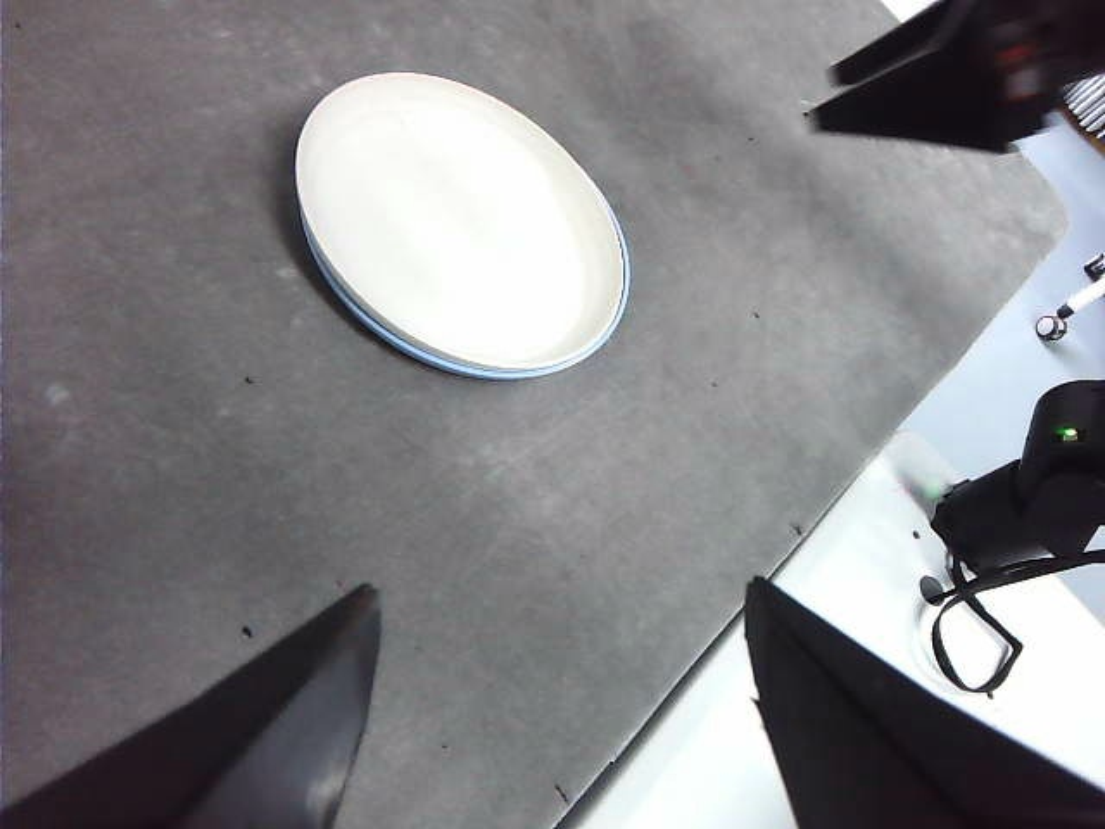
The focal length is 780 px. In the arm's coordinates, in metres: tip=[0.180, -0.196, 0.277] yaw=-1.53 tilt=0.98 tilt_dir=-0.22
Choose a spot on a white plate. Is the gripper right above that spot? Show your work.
White plate: at (458, 228)
Going straight down, the gripper lands at: (345, 806)
Error right in the image ≈ 0.019 m
Error up in the image ≈ 0.316 m
Image right, in the arm's axes = (cos(yaw), sin(yaw)) = (cos(-1.53), sin(-1.53)) = (0.041, -0.999)
Image up, in the arm's axes = (-sin(yaw), cos(yaw)) = (0.999, 0.041)
Move = error right · image right + error up · image up = 0.019 · (0.041, -0.999) + 0.316 · (0.999, 0.041) = (0.316, -0.006) m
New position = tip + move = (0.180, -0.196) + (0.316, -0.006) = (0.496, -0.202) m
Distance to move = √(0.316² + (-0.006)²) = 0.316 m
Lined up (within 0.02 m)? 0.316 ≥ 0.02, so no
